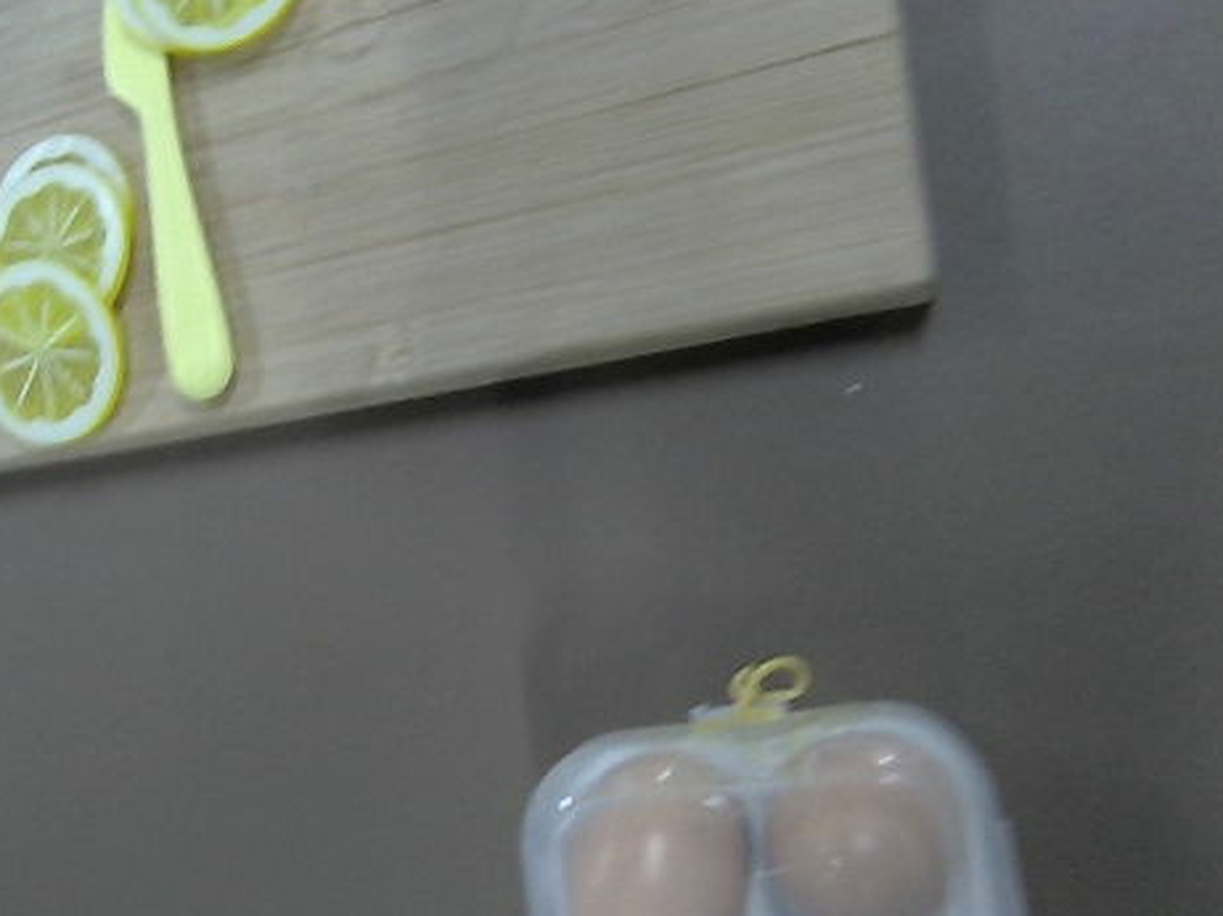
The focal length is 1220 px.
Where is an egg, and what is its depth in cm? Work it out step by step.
Location: (657, 856)
Opposite edges: (567, 886), (747, 886)
Size in pixels = 747 - 567 = 180 px
True size ~ 3.9 cm
Distance = focal length * true size / size in pixels = 1220 * 3.9 / 180 = 26.4 cm
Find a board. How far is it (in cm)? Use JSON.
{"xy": [570, 115], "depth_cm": 33.3}
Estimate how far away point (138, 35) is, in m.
0.38
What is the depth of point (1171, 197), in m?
0.29
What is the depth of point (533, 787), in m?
0.34
